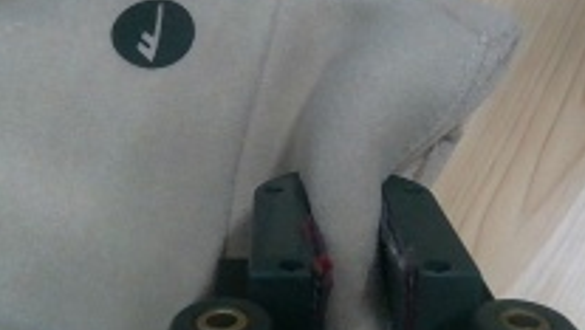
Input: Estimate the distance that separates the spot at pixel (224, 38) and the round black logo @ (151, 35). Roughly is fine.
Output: 21 millimetres
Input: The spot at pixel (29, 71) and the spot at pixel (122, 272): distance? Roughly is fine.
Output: Approximately 63 millimetres.
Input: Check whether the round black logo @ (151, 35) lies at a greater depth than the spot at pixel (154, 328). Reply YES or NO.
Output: YES.
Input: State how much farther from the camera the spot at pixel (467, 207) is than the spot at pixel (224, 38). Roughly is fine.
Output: Estimated 56 millimetres.
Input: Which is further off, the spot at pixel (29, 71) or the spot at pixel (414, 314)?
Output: The spot at pixel (29, 71).
